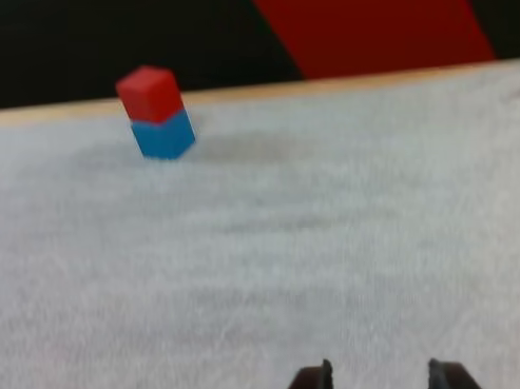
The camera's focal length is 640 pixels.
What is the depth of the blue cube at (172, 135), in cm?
62.9
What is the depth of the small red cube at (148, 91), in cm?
66.2
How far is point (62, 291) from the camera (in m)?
0.518
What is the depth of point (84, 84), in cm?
106.1
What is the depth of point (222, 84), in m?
1.063
